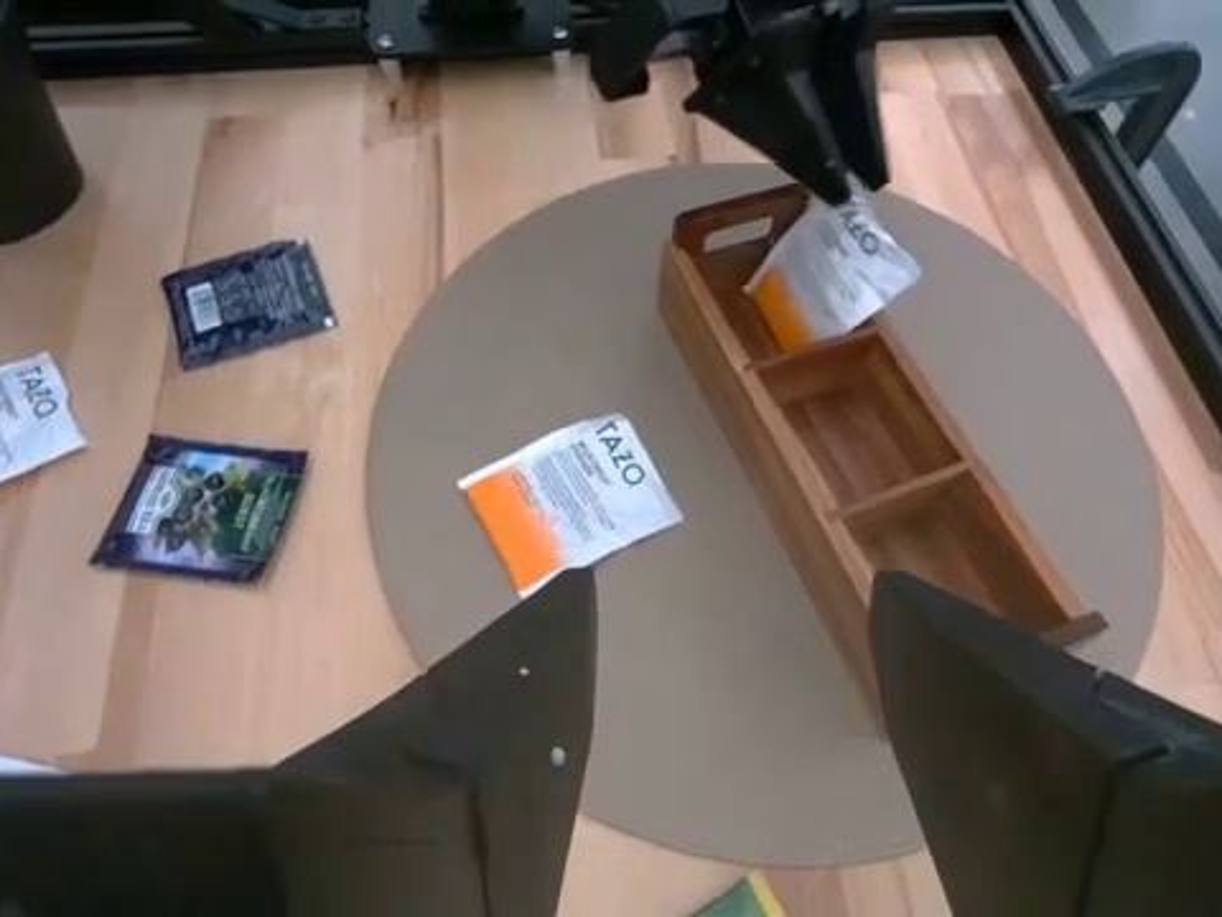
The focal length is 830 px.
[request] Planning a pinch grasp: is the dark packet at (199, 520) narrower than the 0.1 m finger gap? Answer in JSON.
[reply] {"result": true}
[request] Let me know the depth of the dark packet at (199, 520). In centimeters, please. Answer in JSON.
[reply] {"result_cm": 36.2}
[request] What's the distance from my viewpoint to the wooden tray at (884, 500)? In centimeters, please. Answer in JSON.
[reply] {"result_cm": 33.6}
